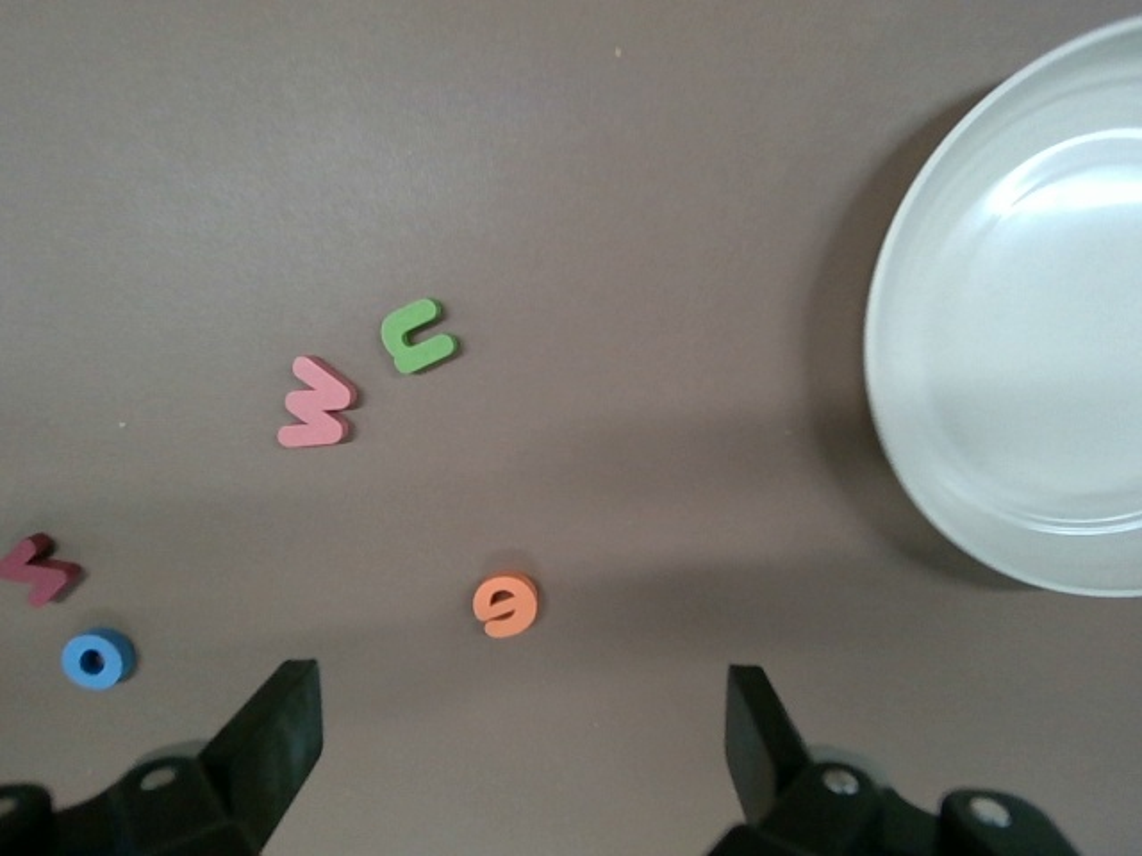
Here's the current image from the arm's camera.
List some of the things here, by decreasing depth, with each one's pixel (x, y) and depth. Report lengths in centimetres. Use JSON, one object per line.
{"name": "orange letter", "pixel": [507, 603], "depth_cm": 28.0}
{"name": "white plate", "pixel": [1003, 321], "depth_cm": 25.5}

